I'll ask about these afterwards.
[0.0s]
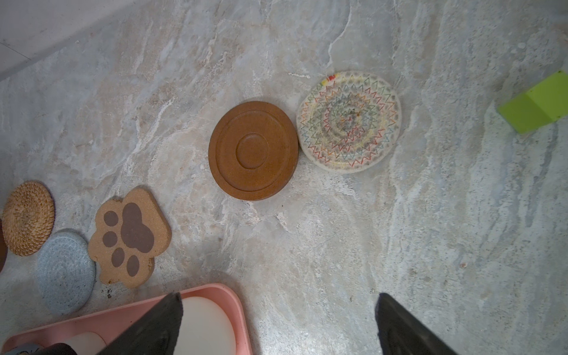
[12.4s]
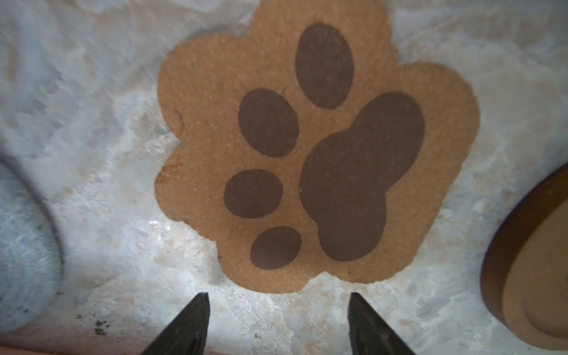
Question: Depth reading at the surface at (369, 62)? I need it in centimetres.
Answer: 7.4 centimeters.

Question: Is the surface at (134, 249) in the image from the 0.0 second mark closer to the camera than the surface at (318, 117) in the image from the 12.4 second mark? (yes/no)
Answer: No.

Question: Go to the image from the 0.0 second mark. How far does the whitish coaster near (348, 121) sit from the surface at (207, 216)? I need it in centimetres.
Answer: 19.5 centimeters.

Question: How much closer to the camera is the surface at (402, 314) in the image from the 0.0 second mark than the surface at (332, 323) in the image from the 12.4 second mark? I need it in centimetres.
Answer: 3.9 centimeters.

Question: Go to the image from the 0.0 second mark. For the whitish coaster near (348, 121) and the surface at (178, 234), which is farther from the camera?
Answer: The surface at (178, 234).

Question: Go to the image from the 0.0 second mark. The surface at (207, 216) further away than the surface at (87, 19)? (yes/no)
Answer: No.

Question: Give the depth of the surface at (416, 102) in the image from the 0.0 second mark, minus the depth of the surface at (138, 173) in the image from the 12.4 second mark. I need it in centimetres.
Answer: 12.3 centimeters.

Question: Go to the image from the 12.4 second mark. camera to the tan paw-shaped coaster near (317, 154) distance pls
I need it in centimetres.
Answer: 8.3 centimeters.

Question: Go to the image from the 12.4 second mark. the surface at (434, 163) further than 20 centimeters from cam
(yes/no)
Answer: No.

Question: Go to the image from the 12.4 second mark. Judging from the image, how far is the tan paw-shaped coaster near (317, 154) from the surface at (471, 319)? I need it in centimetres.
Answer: 13.3 centimeters.

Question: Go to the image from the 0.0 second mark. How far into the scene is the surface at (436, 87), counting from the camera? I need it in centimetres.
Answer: 20.3 centimeters.

